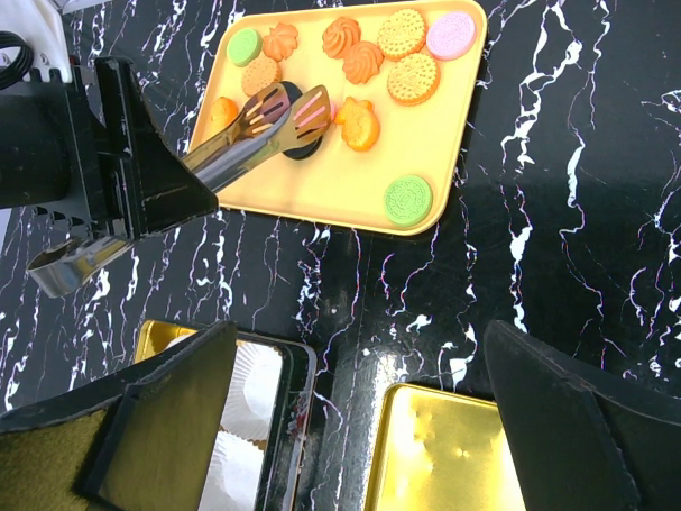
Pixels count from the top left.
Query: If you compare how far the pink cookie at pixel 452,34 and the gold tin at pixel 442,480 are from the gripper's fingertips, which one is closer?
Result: The gold tin
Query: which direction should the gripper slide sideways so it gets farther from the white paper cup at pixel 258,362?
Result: Right
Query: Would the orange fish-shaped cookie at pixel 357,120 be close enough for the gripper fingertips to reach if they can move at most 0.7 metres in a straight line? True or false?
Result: True
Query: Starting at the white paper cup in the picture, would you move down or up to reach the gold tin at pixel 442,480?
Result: Down
